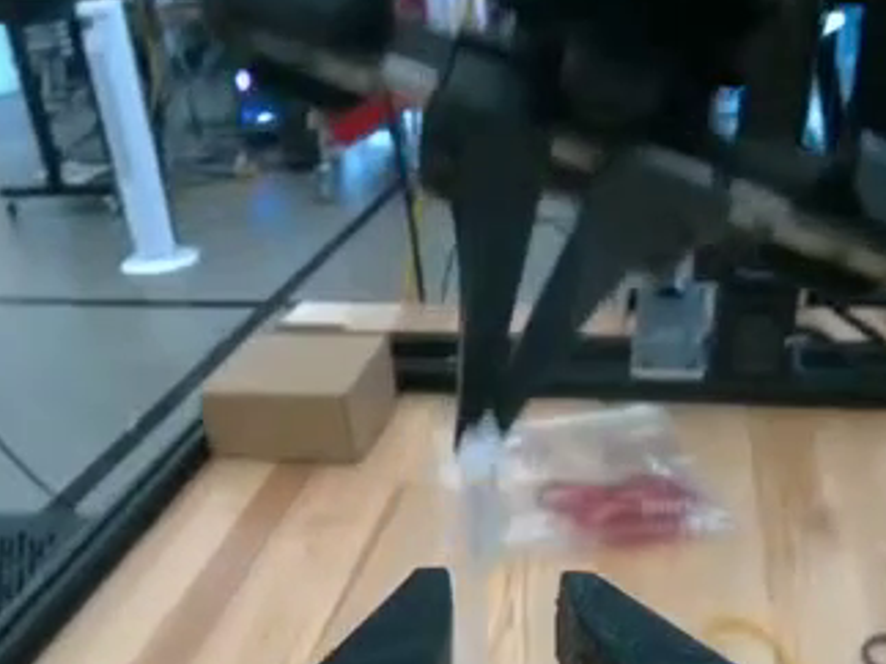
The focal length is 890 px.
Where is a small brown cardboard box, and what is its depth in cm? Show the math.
Pixel: (297, 396)
Endpoints: (204, 396), (393, 396)
Span in pixels = 393 − 204 = 189 px
Physical span ≈ 13.3 cm
Depth = focal length × physical span / span in pixels = 890 × 13.3 / 189 = 62.6 cm
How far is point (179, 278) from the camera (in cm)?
344.3
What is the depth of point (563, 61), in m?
0.20
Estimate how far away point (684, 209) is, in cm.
19.8
